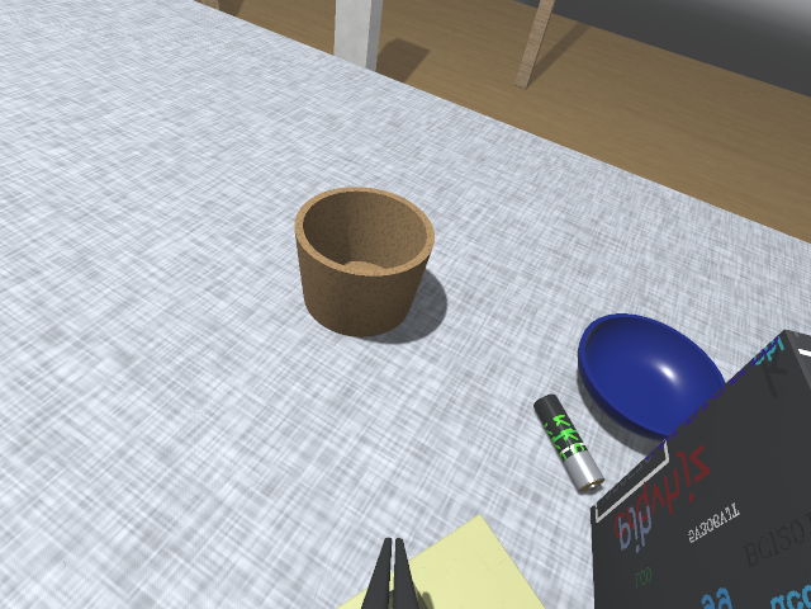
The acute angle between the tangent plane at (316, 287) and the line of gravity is 6°.
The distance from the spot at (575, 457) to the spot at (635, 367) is 3.6 in.
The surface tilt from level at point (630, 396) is 0°.
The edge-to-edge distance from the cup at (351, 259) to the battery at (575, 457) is 3.6 in.
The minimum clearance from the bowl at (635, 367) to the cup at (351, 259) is 3.9 in.
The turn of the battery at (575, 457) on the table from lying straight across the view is 72°.
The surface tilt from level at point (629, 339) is 52°.
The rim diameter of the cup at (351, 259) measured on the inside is 2.8 in.
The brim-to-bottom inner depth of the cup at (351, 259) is 2.1 in.
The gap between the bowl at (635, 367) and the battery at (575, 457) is 0.7 in.
